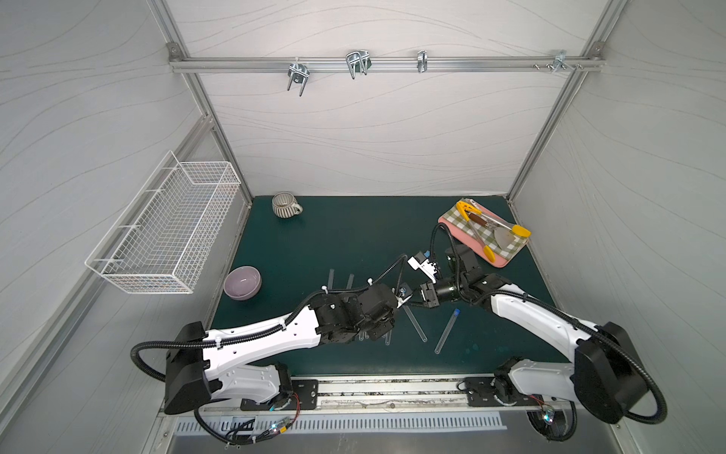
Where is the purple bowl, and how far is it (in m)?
(244, 283), 0.938 m
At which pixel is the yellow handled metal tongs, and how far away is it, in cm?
(466, 209), 116.4 cm
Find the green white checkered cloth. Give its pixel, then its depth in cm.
(497, 237), 107.6 cm
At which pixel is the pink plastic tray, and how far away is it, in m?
(492, 212), 1.172 m
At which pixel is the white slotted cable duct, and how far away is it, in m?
(489, 420), 0.717 m
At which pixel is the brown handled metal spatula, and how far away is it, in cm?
(504, 237), 108.9 cm
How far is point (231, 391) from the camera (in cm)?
51.5
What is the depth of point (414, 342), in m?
0.84
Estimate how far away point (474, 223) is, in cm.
114.1
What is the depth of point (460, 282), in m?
0.67
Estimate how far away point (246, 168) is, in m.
1.15
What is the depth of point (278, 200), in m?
1.17
